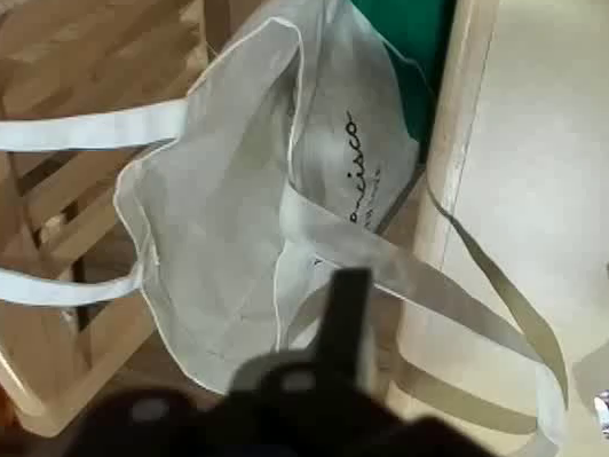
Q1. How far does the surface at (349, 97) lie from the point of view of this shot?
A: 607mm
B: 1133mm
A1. A

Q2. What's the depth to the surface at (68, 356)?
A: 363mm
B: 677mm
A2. B

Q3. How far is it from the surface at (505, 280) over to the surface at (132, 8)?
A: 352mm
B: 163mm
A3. A

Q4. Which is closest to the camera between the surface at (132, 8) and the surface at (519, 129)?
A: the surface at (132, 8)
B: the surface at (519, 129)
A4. B

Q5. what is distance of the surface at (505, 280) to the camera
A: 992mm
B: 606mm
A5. B

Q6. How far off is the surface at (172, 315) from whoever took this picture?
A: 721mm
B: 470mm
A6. A

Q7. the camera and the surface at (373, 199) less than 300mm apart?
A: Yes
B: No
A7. B

